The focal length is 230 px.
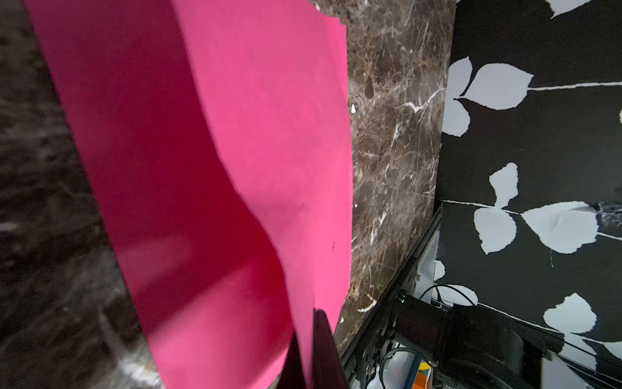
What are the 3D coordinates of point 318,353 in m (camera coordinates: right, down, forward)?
(0.002, 0.046, 0.071)

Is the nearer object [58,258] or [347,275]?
[58,258]

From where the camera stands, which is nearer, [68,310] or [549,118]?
[68,310]

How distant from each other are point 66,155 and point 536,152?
0.604 m

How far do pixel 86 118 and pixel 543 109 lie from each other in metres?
0.587

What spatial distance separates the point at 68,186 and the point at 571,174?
624 mm

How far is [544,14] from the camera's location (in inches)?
14.27

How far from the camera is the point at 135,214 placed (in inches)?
3.12

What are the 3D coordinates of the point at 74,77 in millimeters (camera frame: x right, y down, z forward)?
(-66, -31, 62)

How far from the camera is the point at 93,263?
74mm

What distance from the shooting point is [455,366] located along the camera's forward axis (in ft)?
0.797

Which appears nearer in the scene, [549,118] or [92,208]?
[92,208]

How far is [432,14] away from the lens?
0.925 ft

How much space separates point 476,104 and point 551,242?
290mm

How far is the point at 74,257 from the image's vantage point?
70mm

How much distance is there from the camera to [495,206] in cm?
48.8

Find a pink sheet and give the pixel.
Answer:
(199,171)

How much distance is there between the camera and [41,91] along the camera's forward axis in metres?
0.059
